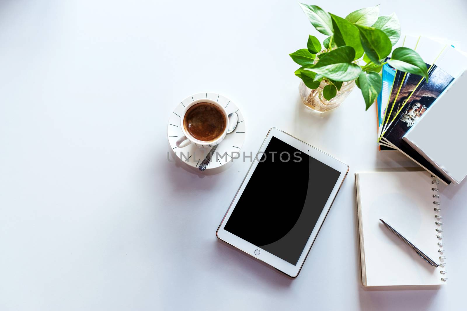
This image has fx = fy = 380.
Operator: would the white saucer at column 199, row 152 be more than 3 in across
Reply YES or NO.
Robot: YES
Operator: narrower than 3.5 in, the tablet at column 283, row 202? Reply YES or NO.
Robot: NO
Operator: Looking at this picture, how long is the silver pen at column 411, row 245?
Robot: 5.7 in
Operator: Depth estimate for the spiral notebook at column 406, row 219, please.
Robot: 29.1 in
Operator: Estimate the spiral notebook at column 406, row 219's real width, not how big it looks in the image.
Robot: 6.4 in
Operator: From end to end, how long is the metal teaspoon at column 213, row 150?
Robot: 5.0 in
